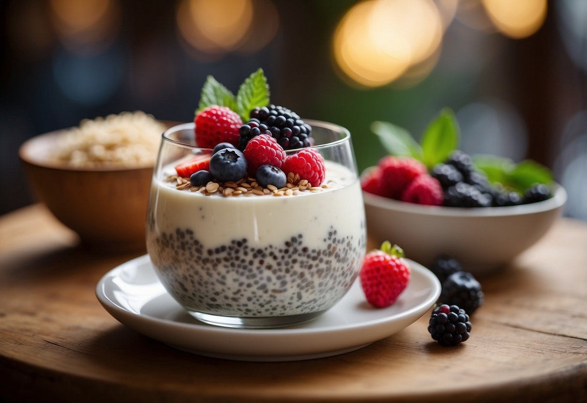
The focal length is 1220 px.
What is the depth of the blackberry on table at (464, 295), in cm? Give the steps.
Edge pixels: (442, 284), (483, 300)
Actual size ≈ 1.9 cm
Apparent size = √((483 − 442)² + (300 − 284)²) = 44 px
Depth = focal length × actual size ÷ apparent size = 1220 × 1.9 ÷ 44 = 52.7 cm
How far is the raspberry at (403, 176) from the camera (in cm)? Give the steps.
Edge pixels: (380, 172), (427, 172)
Actual size ≈ 2.4 cm
Apparent size = 427 − 380 = 47 px
Depth = focal length × actual size ÷ apparent size = 1220 × 2.4 ÷ 47 = 62.3 cm
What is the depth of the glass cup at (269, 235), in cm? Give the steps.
Edge pixels: (145, 224), (366, 223)
Actual size ≈ 8.6 cm
Apparent size = √((366 − 145)² + (224 − 223)²) = 221 px
Depth = focal length × actual size ÷ apparent size = 1220 × 8.6 ÷ 221 = 47.5 cm
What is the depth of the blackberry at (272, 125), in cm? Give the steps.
Edge pixels: (239, 129), (311, 128)
Actual size ≈ 2.9 cm
Apparent size = √((311 − 239)² + (129 − 128)²) = 72 px
Depth = focal length × actual size ÷ apparent size = 1220 × 2.9 ÷ 72 = 49.1 cm
